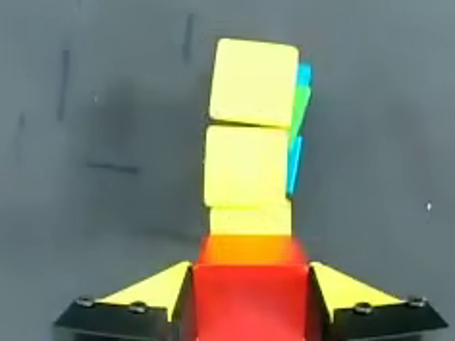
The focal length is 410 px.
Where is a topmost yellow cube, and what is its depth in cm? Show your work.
Position in the image: (253, 72)
Edge pixels: (212, 78), (294, 87)
Span in the image = √((294 - 212)² + (87 - 78)²) = 82 px
Actual span ≈ 3.1 cm
Depth = focal length × actual span / span in the image = 410 × 3.1 / 82 = 15.5 cm
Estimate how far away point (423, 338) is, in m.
0.064
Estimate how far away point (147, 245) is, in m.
0.240
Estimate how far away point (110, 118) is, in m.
0.247
